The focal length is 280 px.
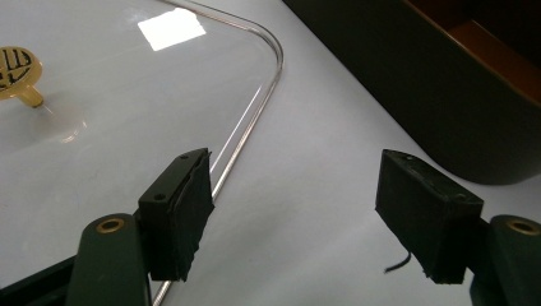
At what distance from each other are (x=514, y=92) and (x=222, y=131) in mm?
143

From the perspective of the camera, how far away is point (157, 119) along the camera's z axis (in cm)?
17.2

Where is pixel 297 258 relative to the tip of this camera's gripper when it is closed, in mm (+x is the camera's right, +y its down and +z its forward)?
(4, 46, 26)

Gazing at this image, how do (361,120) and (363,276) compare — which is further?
(361,120)

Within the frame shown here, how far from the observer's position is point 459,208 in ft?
0.207

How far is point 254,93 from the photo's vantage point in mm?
185

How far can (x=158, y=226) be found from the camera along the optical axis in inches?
2.58

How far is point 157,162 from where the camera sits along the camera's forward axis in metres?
0.159

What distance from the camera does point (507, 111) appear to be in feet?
0.392

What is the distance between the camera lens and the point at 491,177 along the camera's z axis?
0.491ft

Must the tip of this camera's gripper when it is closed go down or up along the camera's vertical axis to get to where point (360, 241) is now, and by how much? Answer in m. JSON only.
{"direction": "down", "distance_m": 0.039}

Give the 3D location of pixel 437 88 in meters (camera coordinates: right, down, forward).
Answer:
(0.087, -0.034, 0.144)

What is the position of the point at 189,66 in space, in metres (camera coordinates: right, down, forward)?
(-0.057, -0.060, 0.193)

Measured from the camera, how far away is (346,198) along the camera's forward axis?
156mm

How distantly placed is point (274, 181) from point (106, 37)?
6.49 inches

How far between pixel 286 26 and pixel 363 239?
0.166m

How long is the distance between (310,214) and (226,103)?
0.088 meters

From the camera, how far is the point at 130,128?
0.551ft

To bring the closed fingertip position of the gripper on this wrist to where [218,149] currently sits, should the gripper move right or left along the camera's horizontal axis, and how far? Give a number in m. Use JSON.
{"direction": "left", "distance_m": 0.040}

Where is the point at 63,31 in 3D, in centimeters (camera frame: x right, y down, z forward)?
(-15.2, -9.0, 20.2)

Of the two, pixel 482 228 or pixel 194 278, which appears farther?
pixel 194 278

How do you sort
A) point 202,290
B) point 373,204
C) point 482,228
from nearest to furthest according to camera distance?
point 482,228 < point 202,290 < point 373,204

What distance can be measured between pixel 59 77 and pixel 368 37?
202mm

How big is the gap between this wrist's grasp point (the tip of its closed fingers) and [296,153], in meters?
0.054

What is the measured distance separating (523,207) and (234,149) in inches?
6.74

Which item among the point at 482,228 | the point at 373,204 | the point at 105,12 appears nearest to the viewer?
the point at 482,228

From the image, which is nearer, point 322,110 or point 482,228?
point 482,228
